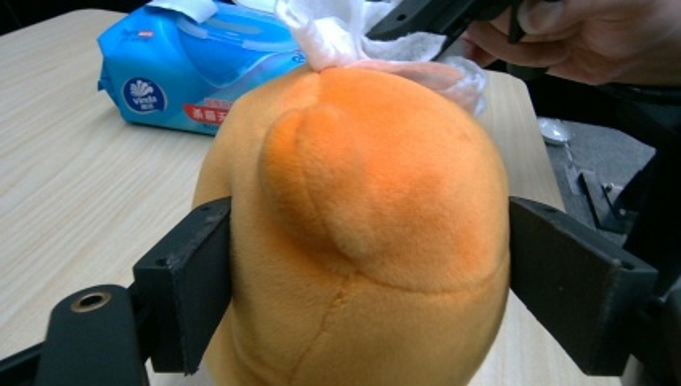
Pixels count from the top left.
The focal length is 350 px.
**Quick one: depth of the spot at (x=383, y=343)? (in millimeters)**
That's 68 millimeters.

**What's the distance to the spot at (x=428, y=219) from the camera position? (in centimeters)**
Somewhere near 6.8 centimeters.

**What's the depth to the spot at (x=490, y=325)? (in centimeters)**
Maybe 7.7 centimeters.

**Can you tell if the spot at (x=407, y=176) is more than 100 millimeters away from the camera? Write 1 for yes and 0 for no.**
0

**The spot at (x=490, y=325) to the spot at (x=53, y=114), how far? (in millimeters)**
Roughly 362 millimeters in a straight line.

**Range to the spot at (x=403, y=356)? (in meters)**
It's about 0.068 meters away.

